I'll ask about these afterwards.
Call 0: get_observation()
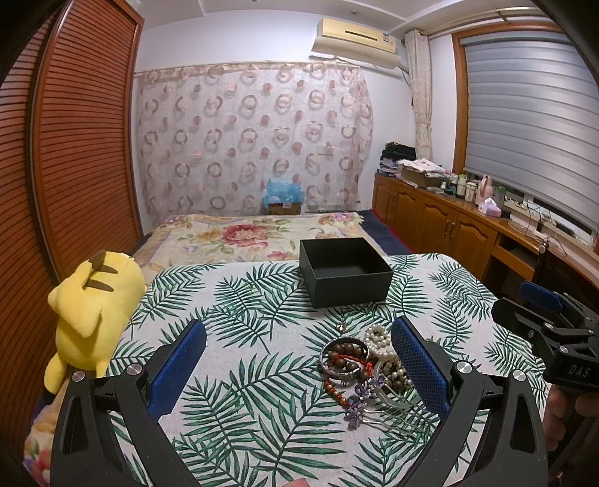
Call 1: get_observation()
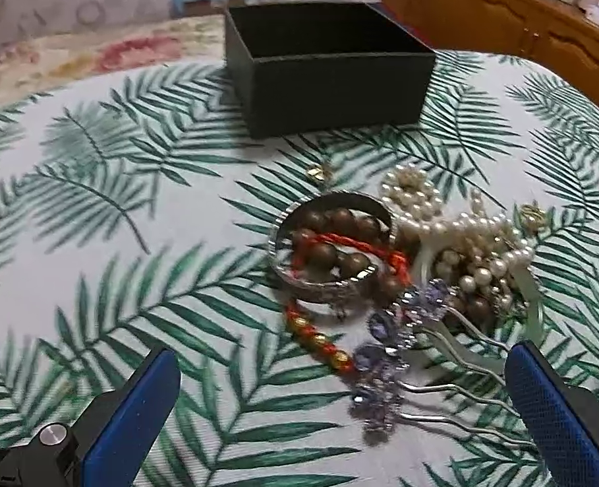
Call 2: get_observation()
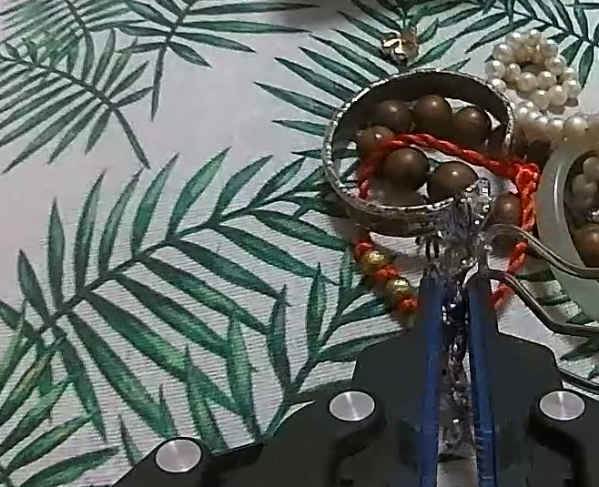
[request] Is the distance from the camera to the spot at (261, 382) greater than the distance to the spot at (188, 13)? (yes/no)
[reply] no
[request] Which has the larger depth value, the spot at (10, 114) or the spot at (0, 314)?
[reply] the spot at (10, 114)
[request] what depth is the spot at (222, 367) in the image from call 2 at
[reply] 0.148 m
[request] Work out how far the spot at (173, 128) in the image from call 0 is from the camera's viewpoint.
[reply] 1.654 m
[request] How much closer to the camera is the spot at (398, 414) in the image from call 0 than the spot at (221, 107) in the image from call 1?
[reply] 0.097 m
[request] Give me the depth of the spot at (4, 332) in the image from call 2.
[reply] 0.157 m
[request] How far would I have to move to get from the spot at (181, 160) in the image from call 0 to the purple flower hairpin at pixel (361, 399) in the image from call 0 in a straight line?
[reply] 2.246 m
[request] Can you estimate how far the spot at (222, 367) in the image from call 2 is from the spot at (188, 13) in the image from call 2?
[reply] 0.159 m
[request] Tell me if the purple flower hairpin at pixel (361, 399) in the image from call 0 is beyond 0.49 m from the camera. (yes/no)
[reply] no
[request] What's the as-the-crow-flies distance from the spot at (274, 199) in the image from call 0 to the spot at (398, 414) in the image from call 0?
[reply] 2.045 m
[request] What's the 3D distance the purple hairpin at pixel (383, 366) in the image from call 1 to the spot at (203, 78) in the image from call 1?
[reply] 0.277 m
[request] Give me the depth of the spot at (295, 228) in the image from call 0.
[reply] 1.358 m
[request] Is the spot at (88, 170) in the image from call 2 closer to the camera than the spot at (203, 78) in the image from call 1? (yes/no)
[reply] yes
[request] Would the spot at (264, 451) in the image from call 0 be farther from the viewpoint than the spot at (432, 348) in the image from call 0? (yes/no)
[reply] yes
